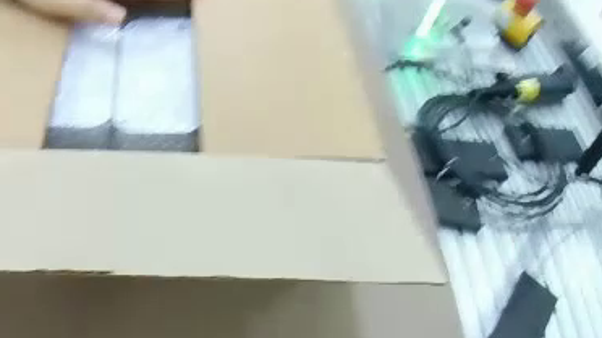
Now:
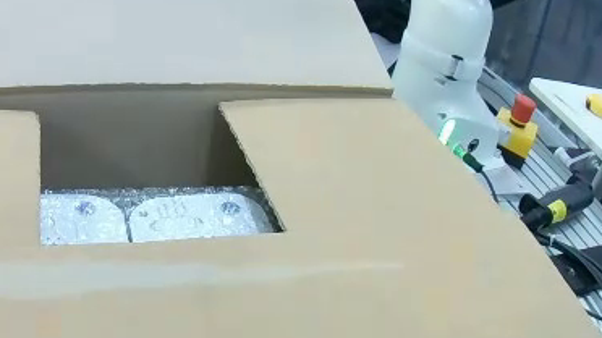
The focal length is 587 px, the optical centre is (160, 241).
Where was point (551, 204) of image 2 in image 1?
[519, 85]
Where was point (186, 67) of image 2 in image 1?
out of view
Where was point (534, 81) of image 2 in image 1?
out of view
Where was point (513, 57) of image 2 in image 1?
out of view
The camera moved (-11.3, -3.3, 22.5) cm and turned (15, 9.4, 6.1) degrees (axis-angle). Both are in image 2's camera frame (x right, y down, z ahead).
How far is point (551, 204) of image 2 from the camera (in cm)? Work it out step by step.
In image 1: (519, 85)
Lens distortion: too large to triangulate
Estimated depth: about 65.2 cm
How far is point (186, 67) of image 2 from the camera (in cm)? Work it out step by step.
In image 1: out of view, so can't triangulate
Estimated depth: about 32.6 cm
